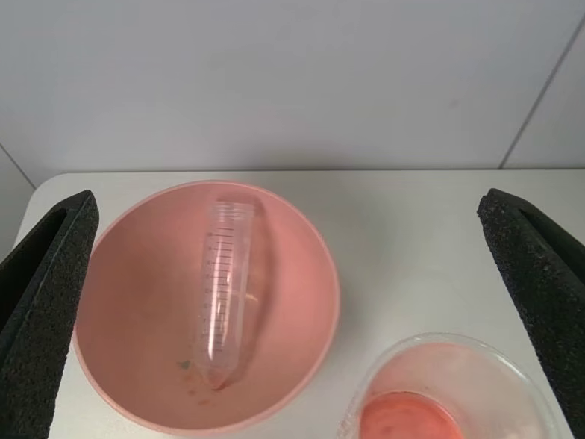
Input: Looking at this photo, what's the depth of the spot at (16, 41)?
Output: 286 millimeters or so.
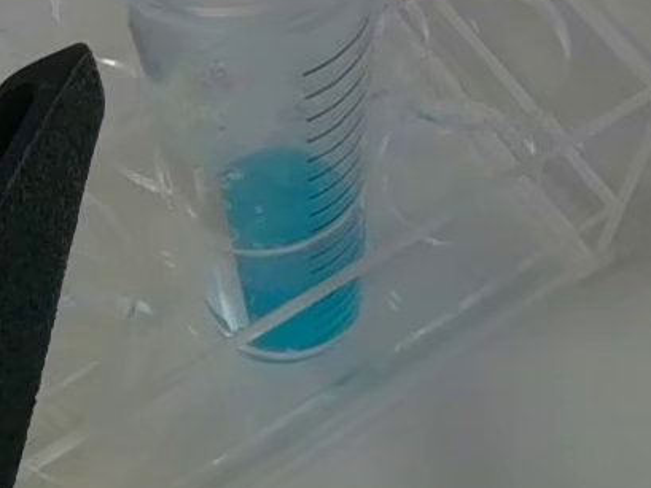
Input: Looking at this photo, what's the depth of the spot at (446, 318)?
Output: 219 millimeters or so.
